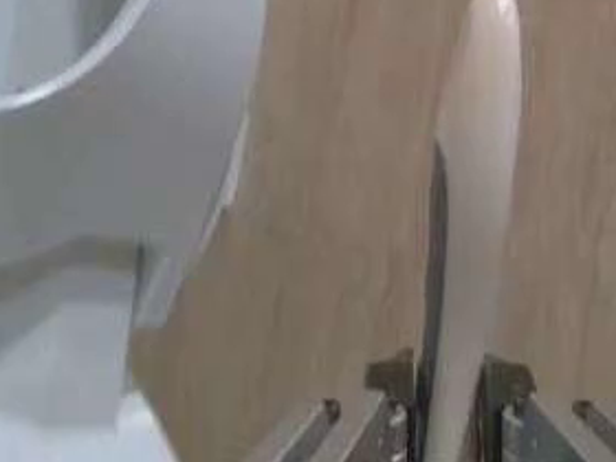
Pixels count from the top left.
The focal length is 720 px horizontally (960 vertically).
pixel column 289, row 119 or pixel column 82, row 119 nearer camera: pixel column 82, row 119
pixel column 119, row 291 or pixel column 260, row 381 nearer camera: pixel column 119, row 291
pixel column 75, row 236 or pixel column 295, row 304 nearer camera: pixel column 75, row 236
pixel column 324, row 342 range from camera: 747 mm
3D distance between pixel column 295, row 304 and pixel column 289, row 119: 156 mm
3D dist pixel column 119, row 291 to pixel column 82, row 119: 109 mm
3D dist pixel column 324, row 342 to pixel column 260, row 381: 80 mm
